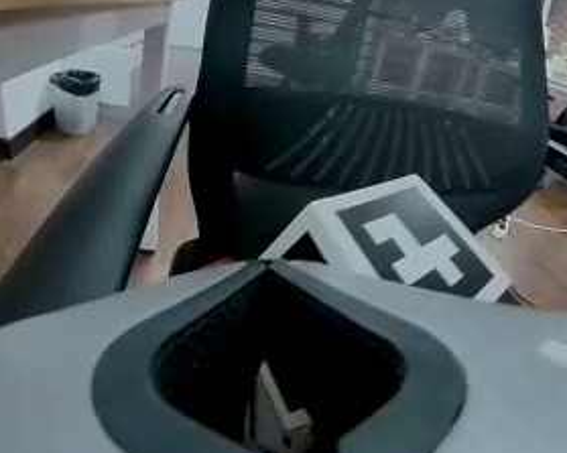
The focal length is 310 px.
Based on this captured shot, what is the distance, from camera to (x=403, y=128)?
0.350 metres

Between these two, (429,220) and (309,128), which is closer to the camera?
(429,220)

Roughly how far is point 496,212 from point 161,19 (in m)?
0.671

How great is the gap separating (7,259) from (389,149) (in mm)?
1040

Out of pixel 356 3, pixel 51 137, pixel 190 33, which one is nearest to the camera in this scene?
pixel 356 3

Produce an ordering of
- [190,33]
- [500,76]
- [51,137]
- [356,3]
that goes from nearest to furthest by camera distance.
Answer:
[356,3] → [500,76] → [51,137] → [190,33]

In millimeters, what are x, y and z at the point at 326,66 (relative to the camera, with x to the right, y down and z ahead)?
(49, -168, 294)

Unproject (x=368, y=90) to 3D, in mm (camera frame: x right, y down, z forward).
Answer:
(101, -149, 319)

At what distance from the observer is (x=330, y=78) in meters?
0.301

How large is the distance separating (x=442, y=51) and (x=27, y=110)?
1.588 meters

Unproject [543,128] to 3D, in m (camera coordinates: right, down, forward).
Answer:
(0.375, -0.108, 0.357)

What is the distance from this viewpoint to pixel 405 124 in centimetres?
34.8

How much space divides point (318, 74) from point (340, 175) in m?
0.125

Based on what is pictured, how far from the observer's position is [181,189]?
4.151ft

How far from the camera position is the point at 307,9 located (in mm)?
266

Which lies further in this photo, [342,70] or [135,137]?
[342,70]

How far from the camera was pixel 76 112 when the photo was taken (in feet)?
4.140

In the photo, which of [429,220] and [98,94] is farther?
[98,94]

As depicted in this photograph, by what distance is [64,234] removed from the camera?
10.9cm

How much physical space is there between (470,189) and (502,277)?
340mm

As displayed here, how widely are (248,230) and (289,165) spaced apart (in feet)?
0.377

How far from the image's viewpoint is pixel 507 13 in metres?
0.307

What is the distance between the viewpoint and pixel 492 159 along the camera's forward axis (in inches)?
14.79
